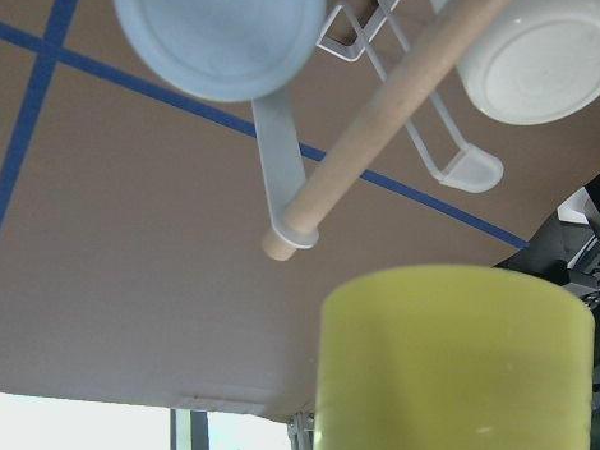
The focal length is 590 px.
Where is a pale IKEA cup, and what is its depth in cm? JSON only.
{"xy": [453, 408], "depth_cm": 11.4}
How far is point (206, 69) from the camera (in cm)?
16.8
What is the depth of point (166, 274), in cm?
49.0
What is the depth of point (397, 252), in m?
0.535
